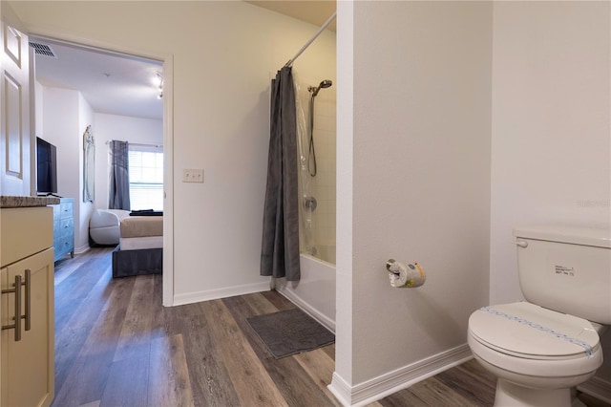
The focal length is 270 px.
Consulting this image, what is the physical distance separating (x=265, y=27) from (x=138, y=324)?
2638 mm

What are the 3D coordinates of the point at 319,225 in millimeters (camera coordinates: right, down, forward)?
(122, 197, 2355)

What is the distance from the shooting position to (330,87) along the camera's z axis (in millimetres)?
2400

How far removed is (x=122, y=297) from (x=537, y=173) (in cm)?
306

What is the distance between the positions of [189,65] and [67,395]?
2.20 m

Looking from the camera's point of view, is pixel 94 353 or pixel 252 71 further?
pixel 252 71

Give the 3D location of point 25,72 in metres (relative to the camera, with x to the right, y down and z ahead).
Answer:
(-1.89, -0.89, 1.81)

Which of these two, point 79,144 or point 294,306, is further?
point 79,144

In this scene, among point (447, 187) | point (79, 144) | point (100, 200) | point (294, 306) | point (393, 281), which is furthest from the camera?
point (100, 200)

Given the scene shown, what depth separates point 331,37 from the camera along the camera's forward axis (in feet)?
8.90

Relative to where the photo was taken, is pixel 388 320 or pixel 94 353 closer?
pixel 388 320

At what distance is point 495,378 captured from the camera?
1.31 meters

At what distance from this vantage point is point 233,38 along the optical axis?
2344 millimetres

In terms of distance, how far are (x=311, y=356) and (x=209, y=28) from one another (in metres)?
2.58

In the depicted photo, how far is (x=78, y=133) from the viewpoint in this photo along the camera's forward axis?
13.4 feet

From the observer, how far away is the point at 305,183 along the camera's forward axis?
2260 mm

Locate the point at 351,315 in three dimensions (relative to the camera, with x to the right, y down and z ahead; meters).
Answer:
(0.20, 0.47, 1.13)

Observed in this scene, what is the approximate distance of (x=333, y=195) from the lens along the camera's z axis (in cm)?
242

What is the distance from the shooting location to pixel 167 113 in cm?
209

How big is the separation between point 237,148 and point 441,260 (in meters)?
1.82

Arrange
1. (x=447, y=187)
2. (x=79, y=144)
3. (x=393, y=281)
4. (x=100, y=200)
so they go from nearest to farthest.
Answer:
(x=393, y=281), (x=447, y=187), (x=79, y=144), (x=100, y=200)

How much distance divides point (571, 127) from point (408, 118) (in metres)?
0.77

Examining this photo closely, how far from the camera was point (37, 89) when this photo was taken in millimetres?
3719
